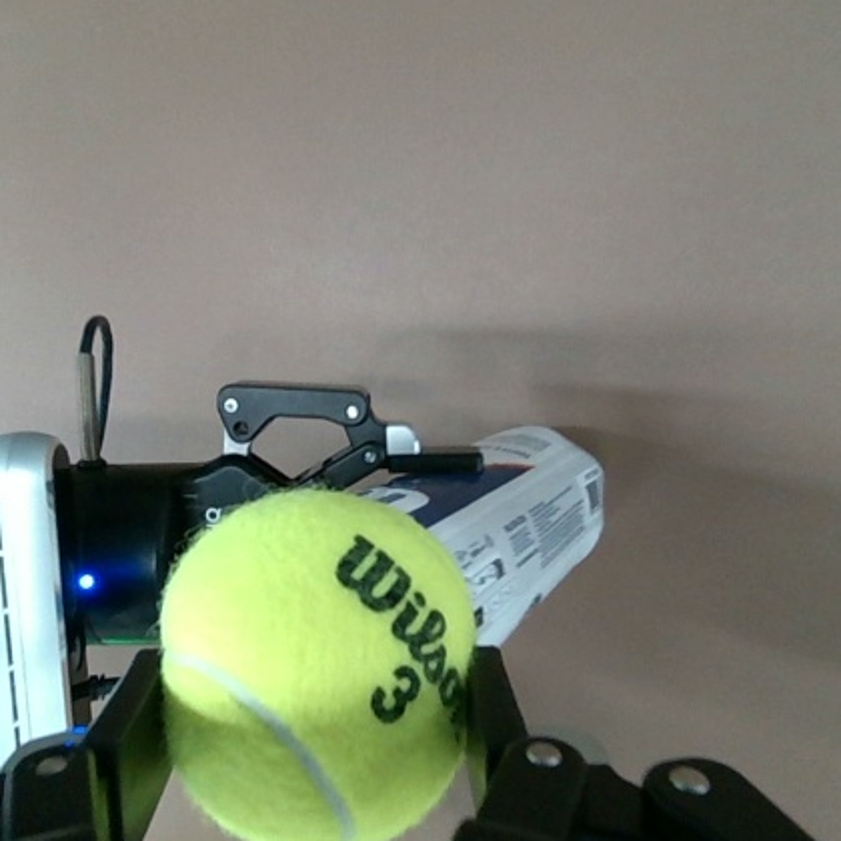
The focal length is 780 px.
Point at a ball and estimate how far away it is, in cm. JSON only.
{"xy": [317, 621], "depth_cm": 13.9}
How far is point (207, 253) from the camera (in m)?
0.54
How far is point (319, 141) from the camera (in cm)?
47.2
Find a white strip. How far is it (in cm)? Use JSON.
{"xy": [247, 697], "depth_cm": 13.6}
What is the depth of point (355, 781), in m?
0.14
